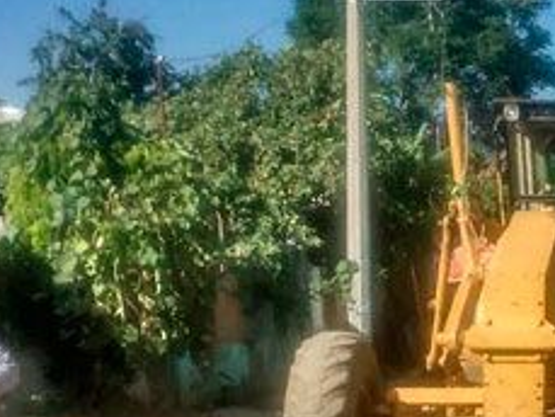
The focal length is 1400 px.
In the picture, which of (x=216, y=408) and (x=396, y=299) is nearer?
(x=216, y=408)

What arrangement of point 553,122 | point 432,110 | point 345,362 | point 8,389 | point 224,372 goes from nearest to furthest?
point 8,389 → point 345,362 → point 553,122 → point 224,372 → point 432,110

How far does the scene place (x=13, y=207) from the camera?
14.3 m

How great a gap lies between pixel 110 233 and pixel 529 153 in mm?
4204

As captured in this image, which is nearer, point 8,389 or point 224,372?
point 8,389

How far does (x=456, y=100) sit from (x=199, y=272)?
397cm

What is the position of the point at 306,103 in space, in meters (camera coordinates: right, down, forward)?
(0.47, -1.69, 22.69)

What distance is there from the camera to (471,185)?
37.3 feet

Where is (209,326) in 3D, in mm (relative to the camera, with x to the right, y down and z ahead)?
(-714, 1243, 14890)

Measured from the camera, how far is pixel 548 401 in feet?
28.0

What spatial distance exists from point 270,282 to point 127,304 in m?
3.82

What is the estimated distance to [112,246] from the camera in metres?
13.4

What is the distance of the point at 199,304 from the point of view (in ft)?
47.5

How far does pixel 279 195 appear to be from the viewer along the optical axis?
18130 mm

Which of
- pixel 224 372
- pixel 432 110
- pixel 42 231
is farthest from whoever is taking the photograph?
pixel 432 110

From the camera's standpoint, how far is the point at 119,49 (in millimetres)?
16303

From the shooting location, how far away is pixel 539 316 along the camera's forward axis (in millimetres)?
8606

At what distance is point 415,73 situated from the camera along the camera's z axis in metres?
46.1

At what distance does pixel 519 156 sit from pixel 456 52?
1621 inches

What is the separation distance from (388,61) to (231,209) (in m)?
24.6

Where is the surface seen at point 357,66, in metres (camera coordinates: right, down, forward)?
(0.95, -1.67, 16.60)

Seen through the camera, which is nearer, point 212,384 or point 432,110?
point 212,384

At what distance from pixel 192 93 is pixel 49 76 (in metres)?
9.14
